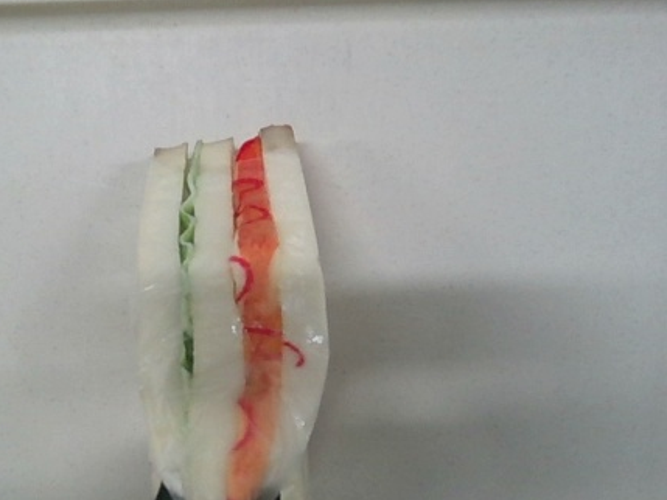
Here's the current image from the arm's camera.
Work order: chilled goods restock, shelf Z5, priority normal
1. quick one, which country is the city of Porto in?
Porto is in Portugal.
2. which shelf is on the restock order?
Shelf Z5
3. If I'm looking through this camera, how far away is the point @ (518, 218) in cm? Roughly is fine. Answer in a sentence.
The point @ (518, 218) sits 24 cm from the camera.
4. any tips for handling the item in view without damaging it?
Grip it gently and evenly, since the soft bread could squash and push the fillings out.
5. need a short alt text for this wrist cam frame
A layered white-bread sandwich with green and orange-red fillings against a pale grey surface.
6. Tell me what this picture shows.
A sandwich with leafy green and orange-red layers between slices of white bread, seen against a plain light background with dark tips at the bottom edge.
